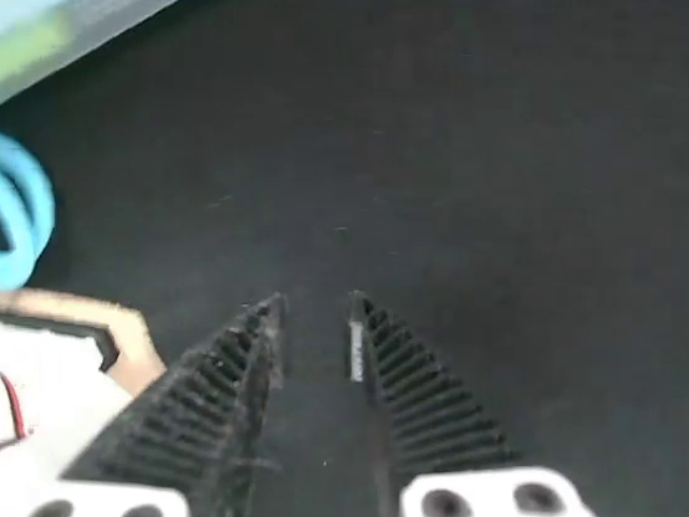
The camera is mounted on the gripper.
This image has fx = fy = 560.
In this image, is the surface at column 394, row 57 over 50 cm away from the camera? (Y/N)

N.

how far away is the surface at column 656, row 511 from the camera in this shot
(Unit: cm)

29.0

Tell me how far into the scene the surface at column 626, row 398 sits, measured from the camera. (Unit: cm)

26.1

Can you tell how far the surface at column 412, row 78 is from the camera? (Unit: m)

0.195

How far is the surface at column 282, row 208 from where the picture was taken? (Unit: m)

0.204

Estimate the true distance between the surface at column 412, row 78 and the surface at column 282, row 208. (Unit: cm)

6.4

